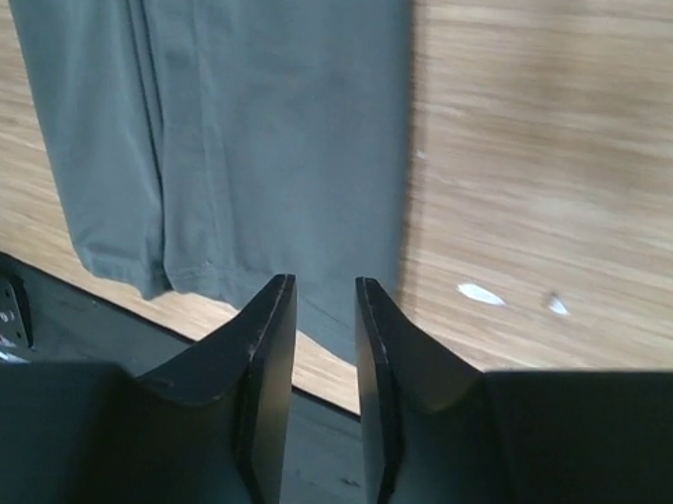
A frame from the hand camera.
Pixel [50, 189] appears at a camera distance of 35.0 cm.
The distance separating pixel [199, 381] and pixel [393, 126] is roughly 15.1 cm.
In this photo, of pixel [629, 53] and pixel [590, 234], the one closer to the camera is pixel [629, 53].
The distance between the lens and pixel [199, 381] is 7.6 cm.
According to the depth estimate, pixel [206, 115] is 24.4 cm from the camera.
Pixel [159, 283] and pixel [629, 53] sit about 24.5 cm from each other.
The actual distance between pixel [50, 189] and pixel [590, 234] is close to 32.2 cm.
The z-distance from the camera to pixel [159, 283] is 29.8 cm.
